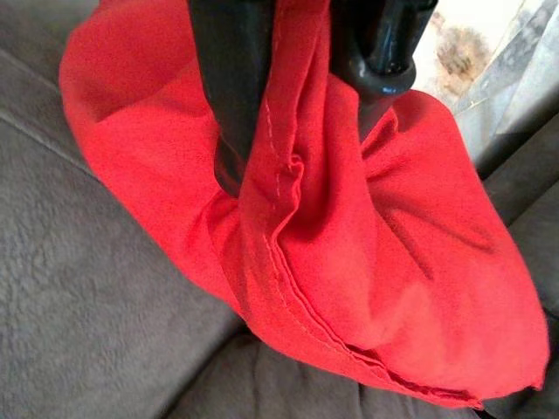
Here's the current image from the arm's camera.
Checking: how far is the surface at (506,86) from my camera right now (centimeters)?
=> 87.2
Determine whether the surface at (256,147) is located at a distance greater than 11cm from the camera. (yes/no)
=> No
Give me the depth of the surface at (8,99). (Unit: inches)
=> 5.8
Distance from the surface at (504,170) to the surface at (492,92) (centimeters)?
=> 20.3
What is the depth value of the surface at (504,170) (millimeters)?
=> 894
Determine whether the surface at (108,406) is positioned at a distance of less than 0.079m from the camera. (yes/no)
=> No
